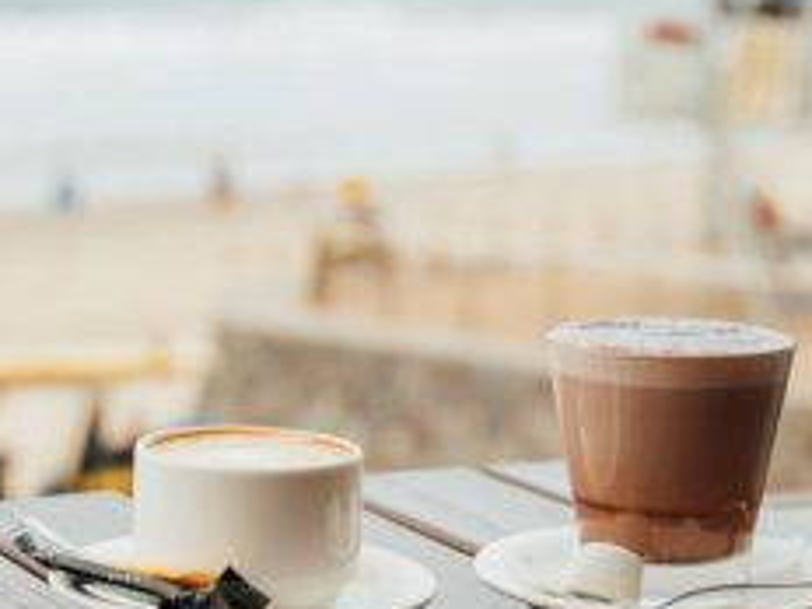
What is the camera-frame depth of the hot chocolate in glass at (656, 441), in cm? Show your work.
Opposite edges: (547, 358), (795, 358)
Actual size across the view ≈ 12.8 cm
Apparent size = 795 - 547 = 248 px
Focal length ≈ 2370 px
Depth = focal length · actual size / apparent size = 2370 · 12.8 / 248 = 122.3 cm
